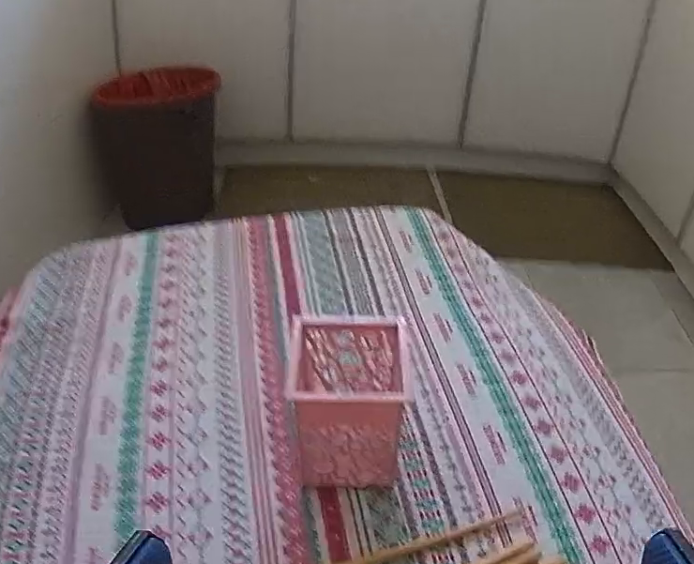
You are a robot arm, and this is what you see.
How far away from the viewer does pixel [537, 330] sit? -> It's roughly 546 mm from the lens.
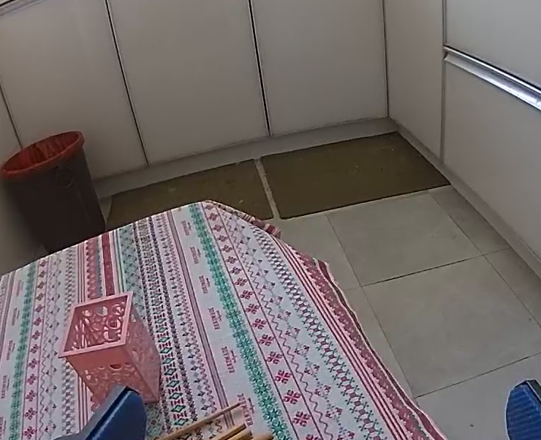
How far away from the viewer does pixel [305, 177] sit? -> It's roughly 1349 mm from the lens.
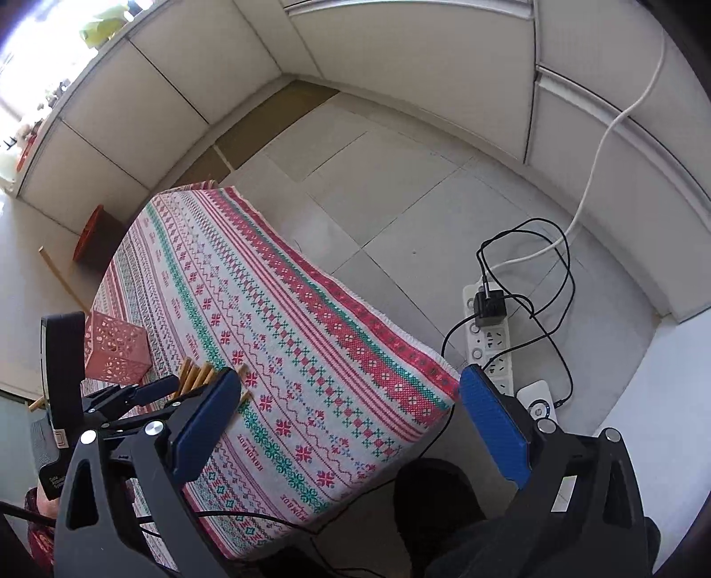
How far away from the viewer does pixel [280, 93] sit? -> It's roughly 982 mm from the lens.
